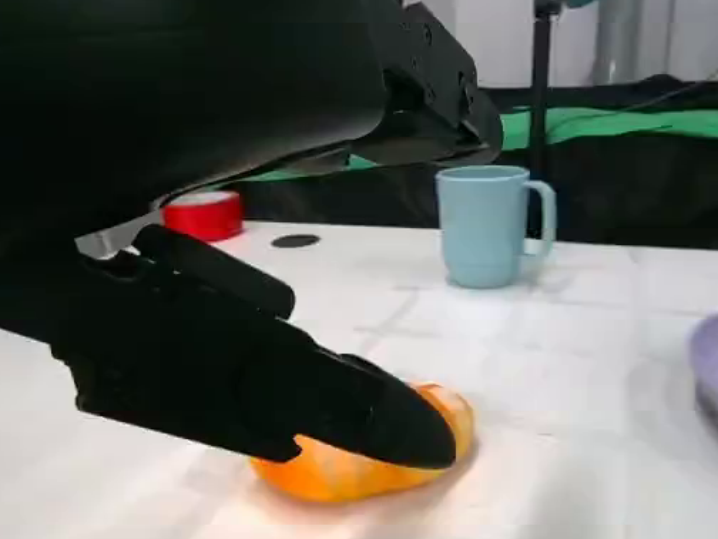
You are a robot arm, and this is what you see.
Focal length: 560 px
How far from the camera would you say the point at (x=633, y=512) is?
Close to 8.9in.
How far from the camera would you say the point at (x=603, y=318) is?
Close to 16.4in.
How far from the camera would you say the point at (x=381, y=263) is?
Close to 22.9in.
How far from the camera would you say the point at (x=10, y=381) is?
Close to 15.3in.
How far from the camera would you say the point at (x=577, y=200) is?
Close to 32.3in.
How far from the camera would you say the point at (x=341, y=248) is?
Close to 25.4in.
